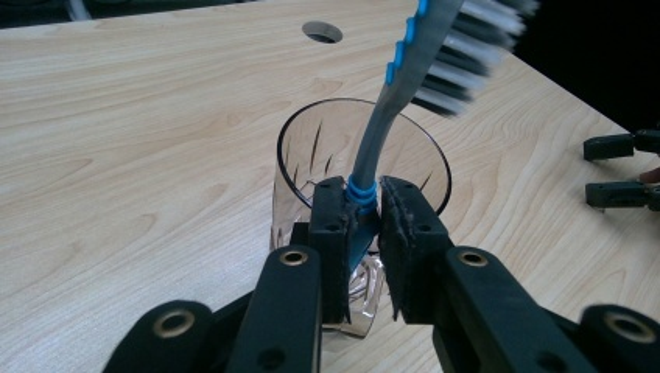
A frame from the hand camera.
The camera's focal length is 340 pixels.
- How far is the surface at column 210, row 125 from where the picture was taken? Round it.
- 27 centimeters
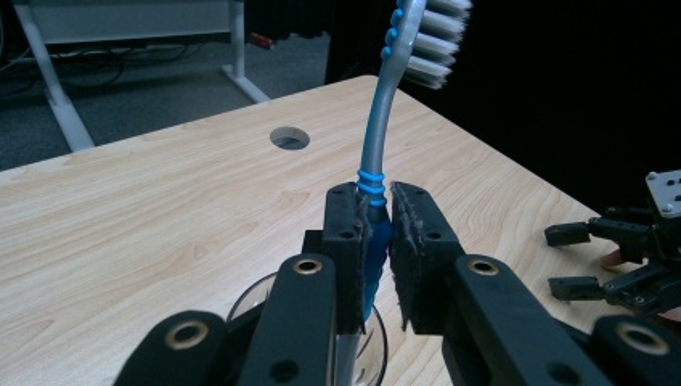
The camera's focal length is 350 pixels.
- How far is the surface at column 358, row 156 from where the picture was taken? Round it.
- 43 centimeters
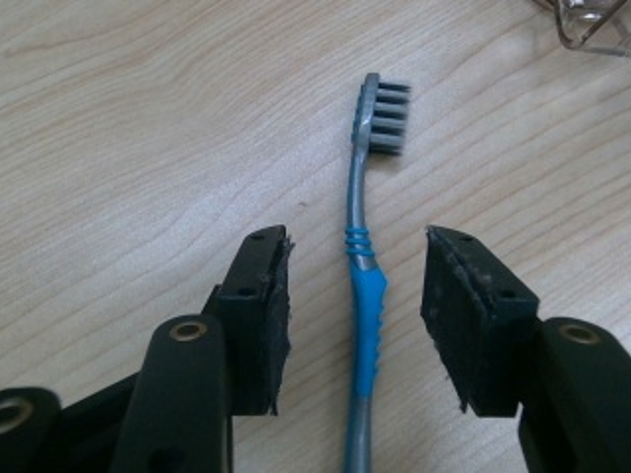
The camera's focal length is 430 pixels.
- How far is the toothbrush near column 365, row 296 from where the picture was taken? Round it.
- 13 centimeters
